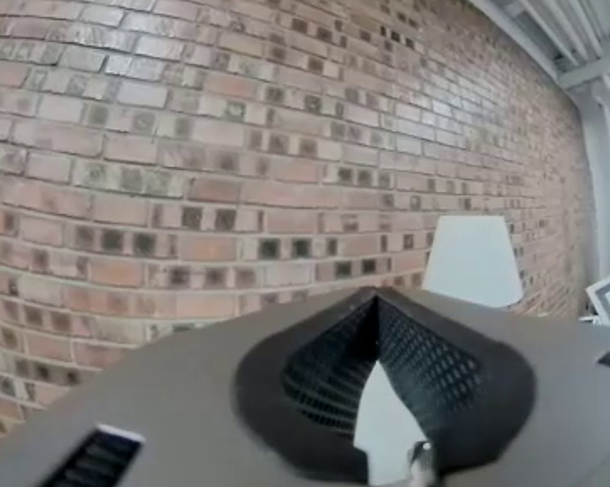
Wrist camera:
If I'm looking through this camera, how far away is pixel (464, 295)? 42.8 cm
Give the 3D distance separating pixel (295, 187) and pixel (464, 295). 42.1 cm
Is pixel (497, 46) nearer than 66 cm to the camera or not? nope
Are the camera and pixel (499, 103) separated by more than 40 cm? yep
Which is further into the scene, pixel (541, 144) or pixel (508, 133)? pixel (541, 144)
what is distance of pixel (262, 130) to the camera 54.0 cm
